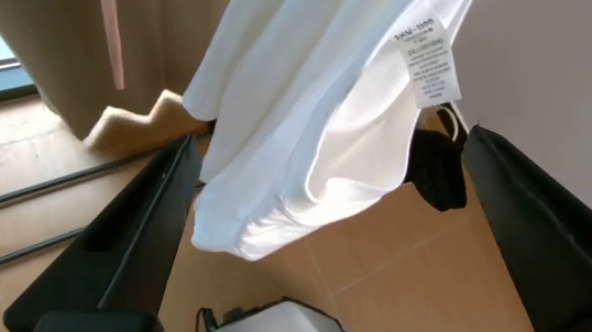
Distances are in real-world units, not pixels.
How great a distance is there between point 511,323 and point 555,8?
114.2cm

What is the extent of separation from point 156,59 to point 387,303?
42.89 inches

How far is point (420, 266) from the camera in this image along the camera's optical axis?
1357 mm

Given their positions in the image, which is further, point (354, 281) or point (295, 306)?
point (354, 281)

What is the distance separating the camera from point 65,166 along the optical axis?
3.666ft

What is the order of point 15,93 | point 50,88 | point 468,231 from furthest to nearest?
point 468,231
point 15,93
point 50,88

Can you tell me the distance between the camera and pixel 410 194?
4.777 ft

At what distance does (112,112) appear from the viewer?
121.1 cm

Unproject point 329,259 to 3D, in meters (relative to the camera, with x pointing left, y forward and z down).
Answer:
(-0.116, 1.272, 0.328)

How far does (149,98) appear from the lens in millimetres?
1139

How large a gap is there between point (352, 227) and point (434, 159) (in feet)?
1.312

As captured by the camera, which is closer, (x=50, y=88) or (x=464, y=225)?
(x=50, y=88)

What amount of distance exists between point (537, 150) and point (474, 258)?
0.485 meters

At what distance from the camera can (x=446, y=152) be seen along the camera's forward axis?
1122 millimetres

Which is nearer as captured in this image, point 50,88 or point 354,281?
point 50,88

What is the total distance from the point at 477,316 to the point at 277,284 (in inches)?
30.64

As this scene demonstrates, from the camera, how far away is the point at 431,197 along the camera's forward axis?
3.639 ft

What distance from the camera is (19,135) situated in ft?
3.635

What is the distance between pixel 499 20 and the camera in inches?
49.55

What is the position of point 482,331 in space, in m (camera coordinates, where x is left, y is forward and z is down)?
(-0.692, 1.331, 0.616)

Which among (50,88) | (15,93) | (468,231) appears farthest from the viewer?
(468,231)

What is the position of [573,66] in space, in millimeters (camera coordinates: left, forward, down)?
(-882, 1109, -317)

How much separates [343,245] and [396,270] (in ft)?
0.727
